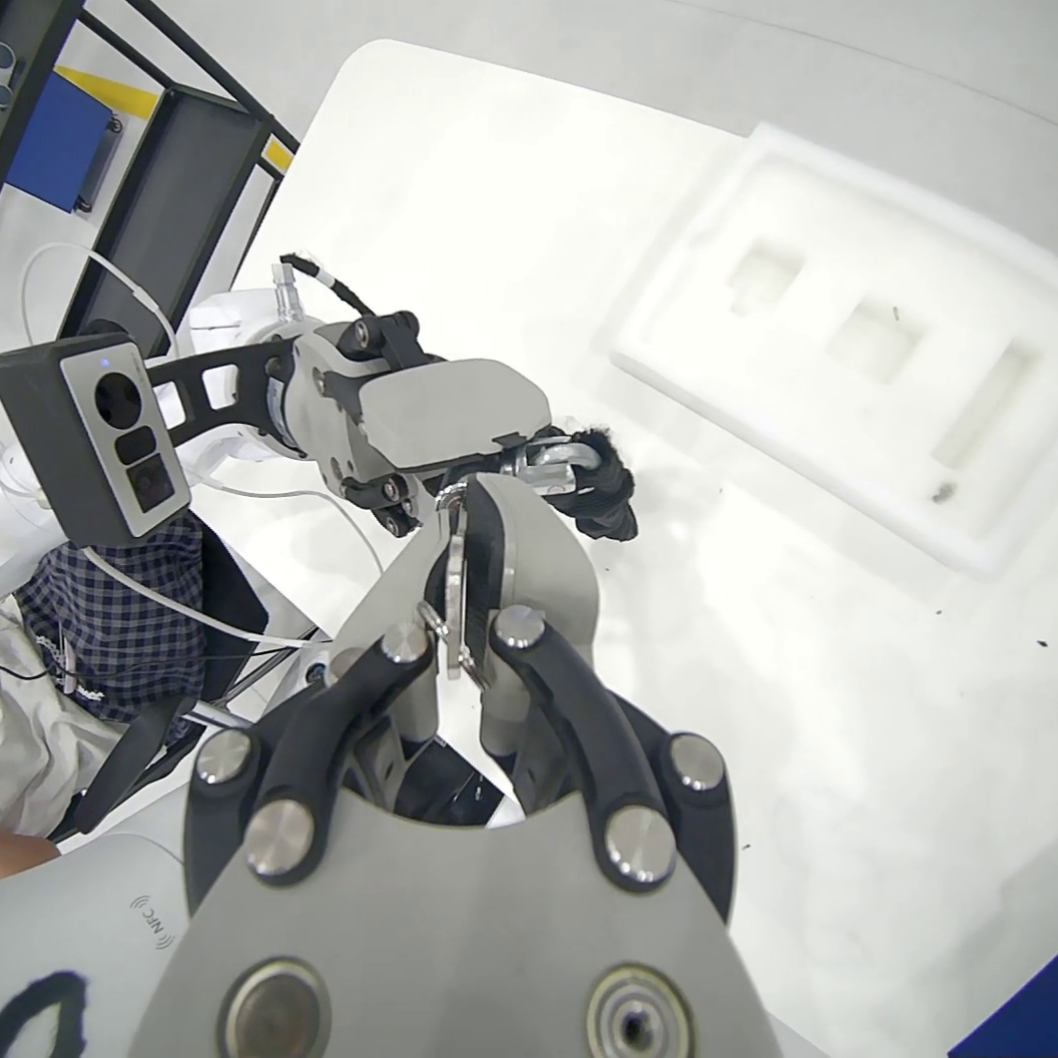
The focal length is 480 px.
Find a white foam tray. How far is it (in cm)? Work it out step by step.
Position in the image: (863, 342)
Edges: (802, 473), (961, 208)
Apparent size = √((961 - 802)² + (473 - 208)²) = 309 px
True size ≈ 21.5 cm
Depth = focal length · true size / apparent size = 480 · 21.5 / 309 = 33.4 cm
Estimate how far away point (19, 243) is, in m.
1.830
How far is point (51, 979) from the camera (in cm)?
23.1
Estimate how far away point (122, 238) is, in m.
1.025
